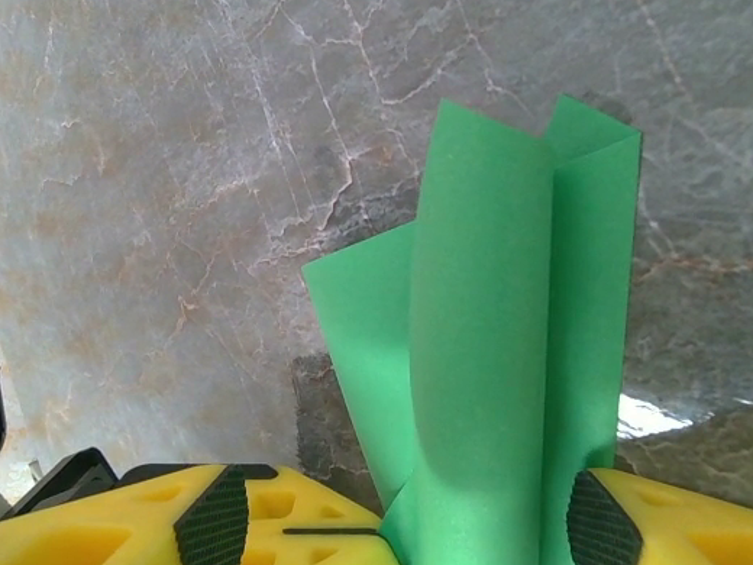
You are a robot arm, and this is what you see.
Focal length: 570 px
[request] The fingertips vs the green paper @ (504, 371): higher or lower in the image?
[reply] Lower.
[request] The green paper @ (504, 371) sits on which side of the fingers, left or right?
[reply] Right.
